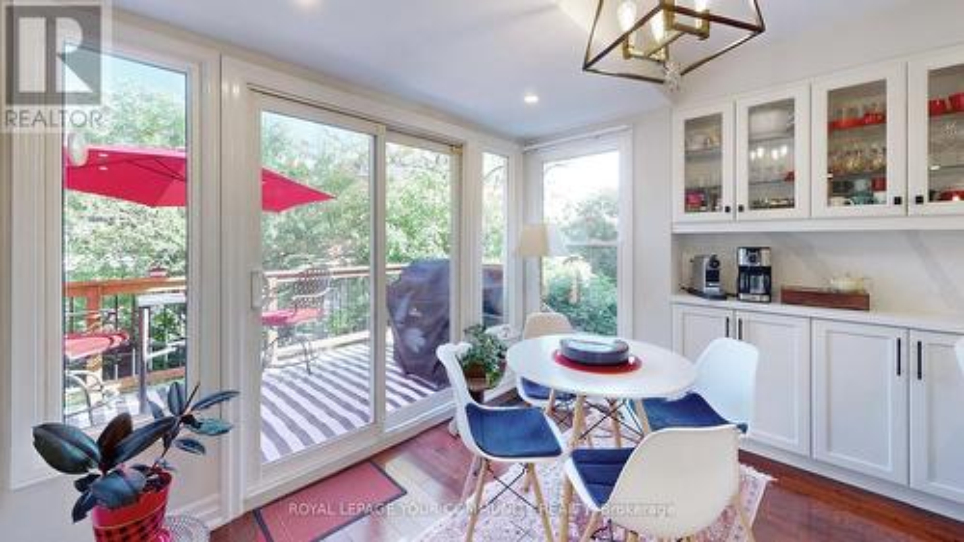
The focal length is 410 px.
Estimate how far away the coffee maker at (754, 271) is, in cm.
263.1
